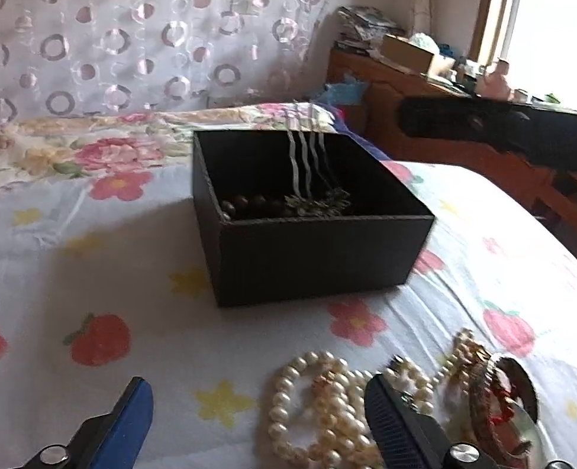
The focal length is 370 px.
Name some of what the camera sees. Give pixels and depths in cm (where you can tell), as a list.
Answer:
- wooden cabinet (382, 108): 180.6 cm
- pearl necklace (320, 430)
- black open box (320, 241): 18.3 cm
- dark bead bracelet (255, 206)
- silver hair comb (318, 204): 27.7 cm
- round red-trimmed ornament (503, 412): 14.1 cm

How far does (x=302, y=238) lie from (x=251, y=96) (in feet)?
6.75

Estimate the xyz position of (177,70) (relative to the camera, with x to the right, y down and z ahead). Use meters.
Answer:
(-0.581, -0.920, 1.788)

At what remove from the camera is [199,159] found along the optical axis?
0.21 metres

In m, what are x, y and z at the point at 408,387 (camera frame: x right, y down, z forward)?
(0.064, 0.077, 0.169)

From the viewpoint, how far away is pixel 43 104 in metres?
1.52

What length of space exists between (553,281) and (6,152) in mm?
1236

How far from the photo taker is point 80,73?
1538mm

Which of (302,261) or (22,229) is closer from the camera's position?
(302,261)

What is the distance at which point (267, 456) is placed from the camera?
0.13m

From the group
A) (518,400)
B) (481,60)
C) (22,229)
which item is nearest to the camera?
(518,400)

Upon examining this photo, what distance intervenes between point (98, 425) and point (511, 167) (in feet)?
4.91

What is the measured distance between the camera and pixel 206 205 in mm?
202

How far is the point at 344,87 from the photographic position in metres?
1.79

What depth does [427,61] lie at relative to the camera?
153.5cm

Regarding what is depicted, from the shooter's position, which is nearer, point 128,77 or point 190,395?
point 190,395

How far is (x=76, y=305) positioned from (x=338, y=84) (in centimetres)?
183.6

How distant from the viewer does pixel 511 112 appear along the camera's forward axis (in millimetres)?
103
